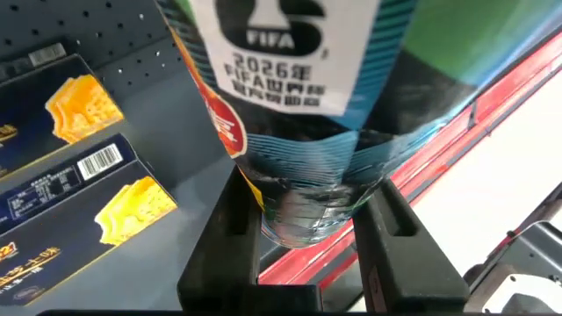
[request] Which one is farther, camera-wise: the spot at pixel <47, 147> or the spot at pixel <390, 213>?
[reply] The spot at pixel <47, 147> is farther.
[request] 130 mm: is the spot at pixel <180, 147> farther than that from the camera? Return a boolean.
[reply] true
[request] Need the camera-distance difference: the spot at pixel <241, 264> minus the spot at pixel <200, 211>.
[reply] Depth difference is -224 mm.
